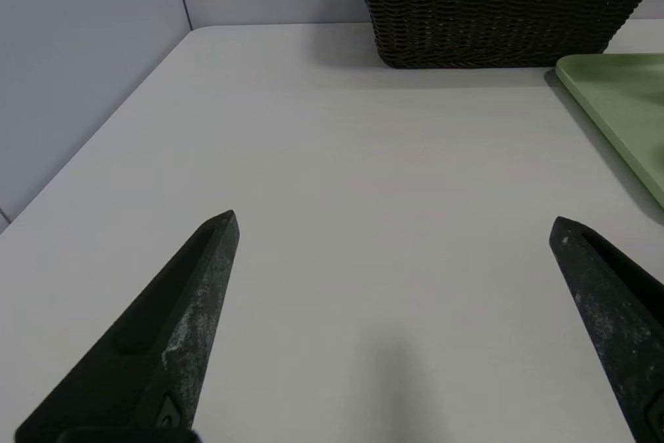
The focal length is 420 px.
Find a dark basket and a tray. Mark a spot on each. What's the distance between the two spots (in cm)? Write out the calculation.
Dark basket: at (436, 33), depth ≈ 40.8 cm
Tray: at (619, 84), depth ≈ 40.0 cm
Gap in the image plane ≈ 18.2 cm
Depth gap = 40.8 - 40.0 = 0.8 cm
Straight-line distance = √(gap in the image plane² + depth gap²) = √(18.2² + 0.8²) = 18.2 cm
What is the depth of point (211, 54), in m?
0.487
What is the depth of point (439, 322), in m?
0.210
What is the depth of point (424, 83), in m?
0.414
